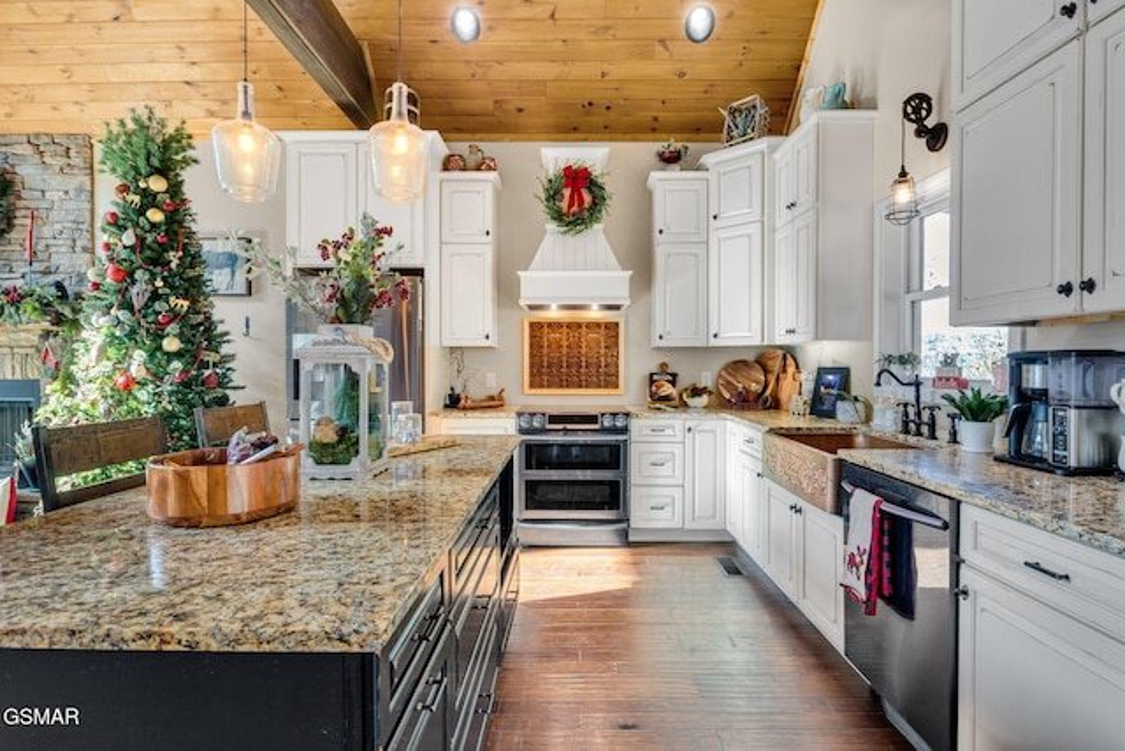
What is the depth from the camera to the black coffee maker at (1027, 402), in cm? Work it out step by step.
Edge pixels: (1026, 352), (1023, 464)
Actual span across the view ≈ 35.8 cm
Span in the image = sqrt((1026 - 1023)^2 + (464 - 352)^2) = 112 px
Focal length ≈ 580 px
Depth = focal length * actual span / span in the image = 580 * 35.8 / 112 = 185.4 cm
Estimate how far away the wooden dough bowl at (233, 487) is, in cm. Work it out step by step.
Edge pixels: (145, 490), (301, 486)
Actual span across the view ≈ 30.6 cm
Span in the image = sqrt((301 - 145)^2 + (490 - 486)^2) = 156 px
Depth = focal length * actual span / span in the image = 580 * 30.6 / 156 = 113.8 cm
